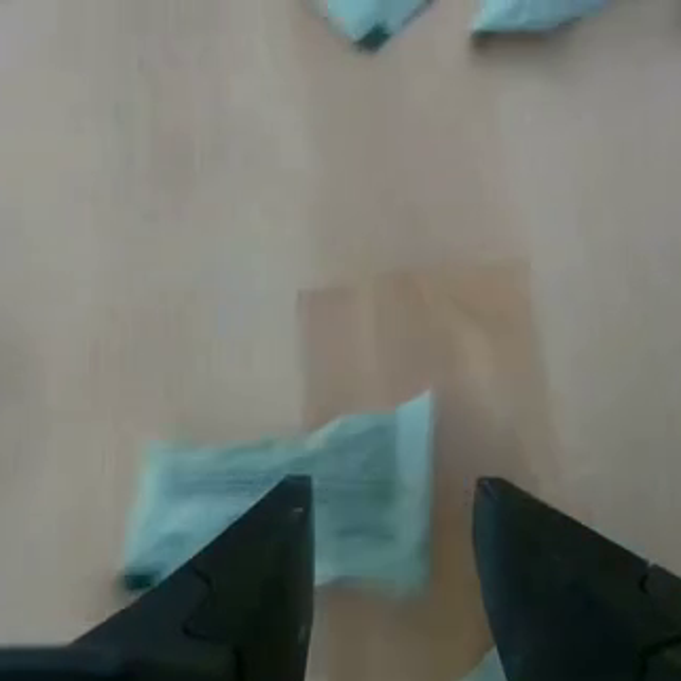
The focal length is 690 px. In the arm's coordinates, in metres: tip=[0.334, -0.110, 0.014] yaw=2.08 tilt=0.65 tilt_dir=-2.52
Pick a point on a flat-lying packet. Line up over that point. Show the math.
Flat-lying packet: pixel (371, 500)
Where the gripper would land: (397, 507)
Gap right in the image: about -0.004 m
Gap up in the image: about 0.001 m
Image right, in the arm's axes = (cos(yaw), sin(yaw)) = (cos(2.08), sin(2.08)) = (-0.487, 0.873)
Image up, in the arm's axes = (-sin(yaw), cos(yaw)) = (-0.873, -0.487)
Move = gap right * image right + gap up * image up = -0.004 * (-0.487, 0.873) + 0.001 * (-0.873, -0.487) = (0.001, -0.004) m
New position = tip + move = (0.334, -0.110) + (0.001, -0.004) = (0.335, -0.114) m
Length of the move = sqrt(0.001^2 + (-0.004)^2) = 0.004 m
Lined up before moving (within 0.02 m)? 0.004 < 0.02, so yes
